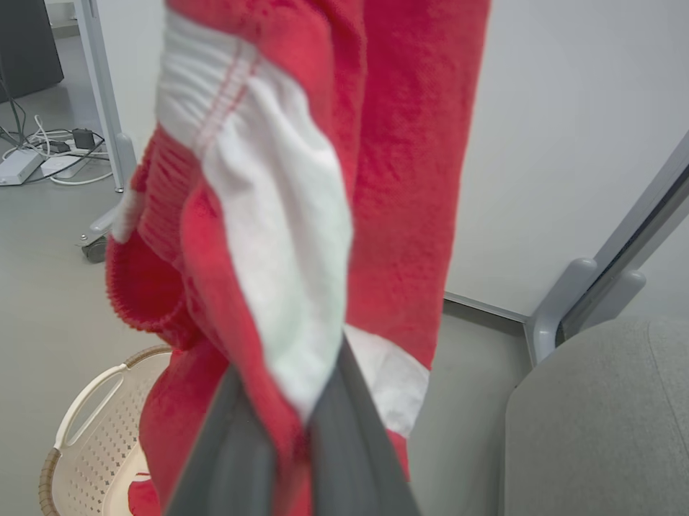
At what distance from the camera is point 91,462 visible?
385 mm

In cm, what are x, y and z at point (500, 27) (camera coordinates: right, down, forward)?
(20.2, -30.1, 47.2)

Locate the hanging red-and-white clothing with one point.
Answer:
(399, 178)

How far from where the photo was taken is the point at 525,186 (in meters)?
0.59

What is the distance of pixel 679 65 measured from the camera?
1.483ft

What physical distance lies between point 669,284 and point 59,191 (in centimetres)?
140.9

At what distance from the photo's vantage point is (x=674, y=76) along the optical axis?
1.510ft

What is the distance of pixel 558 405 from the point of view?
406 millimetres

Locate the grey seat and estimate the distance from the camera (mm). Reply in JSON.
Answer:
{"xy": [630, 416], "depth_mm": 322}

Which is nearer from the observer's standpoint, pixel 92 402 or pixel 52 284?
pixel 92 402

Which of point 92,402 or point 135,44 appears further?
point 135,44

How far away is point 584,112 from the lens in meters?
0.51

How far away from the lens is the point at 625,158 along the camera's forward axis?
1.741ft

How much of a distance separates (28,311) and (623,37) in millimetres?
1045

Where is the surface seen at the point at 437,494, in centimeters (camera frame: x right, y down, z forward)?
(13.6, 34.6, 52.8)

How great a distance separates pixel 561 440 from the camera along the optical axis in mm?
375

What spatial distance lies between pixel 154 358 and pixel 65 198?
759mm

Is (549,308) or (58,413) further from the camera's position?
(549,308)

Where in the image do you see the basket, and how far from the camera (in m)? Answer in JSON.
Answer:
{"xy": [80, 403], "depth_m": 0.359}

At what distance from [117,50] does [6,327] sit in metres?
0.57
